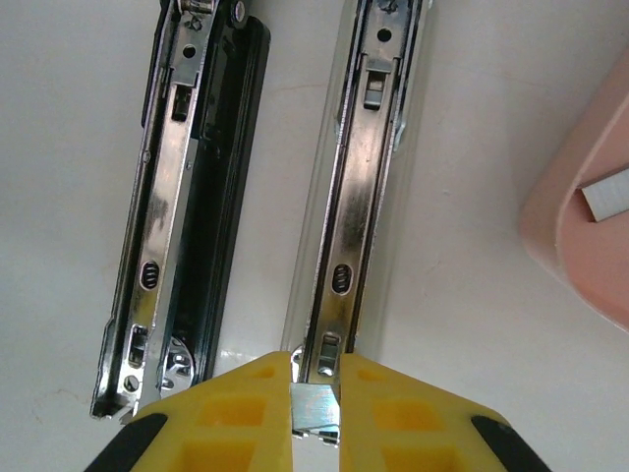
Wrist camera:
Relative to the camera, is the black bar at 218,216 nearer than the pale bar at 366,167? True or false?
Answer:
false
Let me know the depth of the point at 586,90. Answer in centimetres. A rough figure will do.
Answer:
13 cm
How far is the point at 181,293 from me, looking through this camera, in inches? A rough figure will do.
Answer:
6 in
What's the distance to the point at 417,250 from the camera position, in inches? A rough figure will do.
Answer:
5 in
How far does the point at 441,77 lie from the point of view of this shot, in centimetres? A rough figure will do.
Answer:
13 cm
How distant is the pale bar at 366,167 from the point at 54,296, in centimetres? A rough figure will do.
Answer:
14 cm
